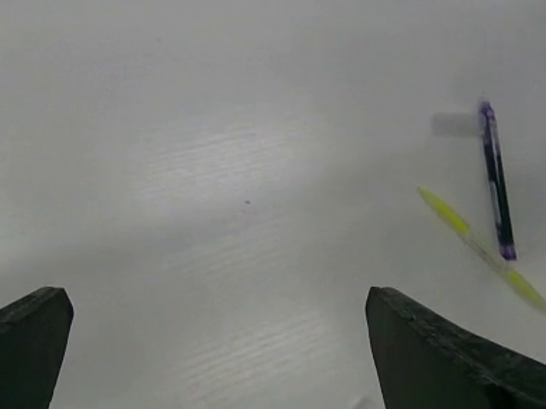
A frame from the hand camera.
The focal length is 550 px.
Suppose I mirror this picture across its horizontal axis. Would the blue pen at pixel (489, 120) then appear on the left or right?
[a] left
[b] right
b

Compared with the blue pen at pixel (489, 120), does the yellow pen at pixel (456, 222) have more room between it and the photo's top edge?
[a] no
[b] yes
b

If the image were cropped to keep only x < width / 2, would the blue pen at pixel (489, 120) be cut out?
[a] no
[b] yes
b

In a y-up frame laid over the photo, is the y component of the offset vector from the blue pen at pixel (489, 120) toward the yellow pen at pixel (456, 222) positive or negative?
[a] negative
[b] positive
a

